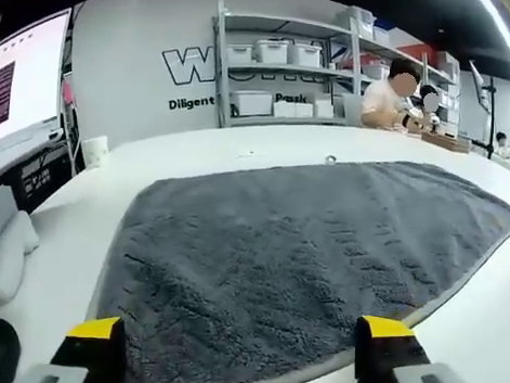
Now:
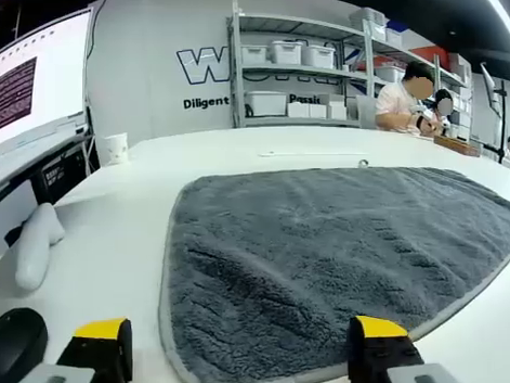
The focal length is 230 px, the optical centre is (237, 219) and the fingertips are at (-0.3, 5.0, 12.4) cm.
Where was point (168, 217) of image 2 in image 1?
[119, 222]
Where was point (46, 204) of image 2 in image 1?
[21, 212]
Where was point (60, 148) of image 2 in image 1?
[33, 154]
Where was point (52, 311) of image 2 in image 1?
[24, 322]
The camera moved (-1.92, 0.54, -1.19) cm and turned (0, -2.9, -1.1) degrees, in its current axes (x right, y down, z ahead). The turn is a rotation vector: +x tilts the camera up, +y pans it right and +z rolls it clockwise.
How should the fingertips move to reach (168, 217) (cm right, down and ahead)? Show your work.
Same point in image 1: (119, 222)
Lens distortion: too large to triangulate
Depth ≈ 26.9 cm
Right of the camera ≈ -8.4 cm
Down from the camera ≈ -0.2 cm
From the fingertips = (right, down, depth) − fingertips = (-8.4, -0.2, 26.9) − (-0.3, 5.0, 12.4) = (-8.1, -5.2, 14.5) cm
Between the fingers? no
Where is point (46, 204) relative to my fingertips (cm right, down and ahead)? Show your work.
Same point in image 1: (21, 212)
Lens distortion: too large to triangulate
Depth ≈ 21.6 cm
Right of the camera ≈ -24.5 cm
Down from the camera ≈ -1.9 cm
From the fingertips = (right, down, depth) − fingertips = (-24.5, -1.9, 21.6) − (-0.3, 5.0, 12.4) = (-24.2, -6.9, 9.2) cm
Between the fingers? no
